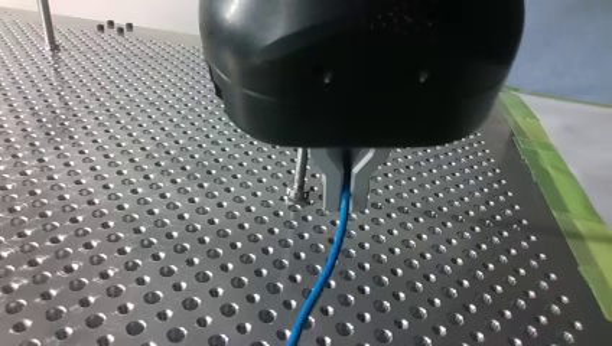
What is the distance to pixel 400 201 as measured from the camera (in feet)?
1.099

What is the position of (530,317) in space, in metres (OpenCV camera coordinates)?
(0.123, 0.074, 0.247)

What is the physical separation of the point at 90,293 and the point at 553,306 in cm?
25.8

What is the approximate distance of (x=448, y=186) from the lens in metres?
0.365

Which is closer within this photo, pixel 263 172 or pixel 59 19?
pixel 263 172

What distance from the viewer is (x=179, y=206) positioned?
0.298 metres

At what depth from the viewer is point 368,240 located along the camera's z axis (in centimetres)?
29.0

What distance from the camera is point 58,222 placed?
0.880 feet

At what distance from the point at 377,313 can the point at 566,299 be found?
0.122 m

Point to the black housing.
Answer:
(361, 71)

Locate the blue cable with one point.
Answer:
(328, 265)

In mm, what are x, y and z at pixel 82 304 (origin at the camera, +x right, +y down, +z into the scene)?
(-114, 59, 221)

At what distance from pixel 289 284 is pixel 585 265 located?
7.94 inches

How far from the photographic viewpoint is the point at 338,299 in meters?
0.244

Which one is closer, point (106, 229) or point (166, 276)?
point (166, 276)

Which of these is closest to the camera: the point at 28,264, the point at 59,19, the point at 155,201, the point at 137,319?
the point at 137,319

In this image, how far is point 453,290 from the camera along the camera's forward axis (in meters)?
0.260

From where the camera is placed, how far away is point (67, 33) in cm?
59.9

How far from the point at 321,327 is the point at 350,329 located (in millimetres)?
15
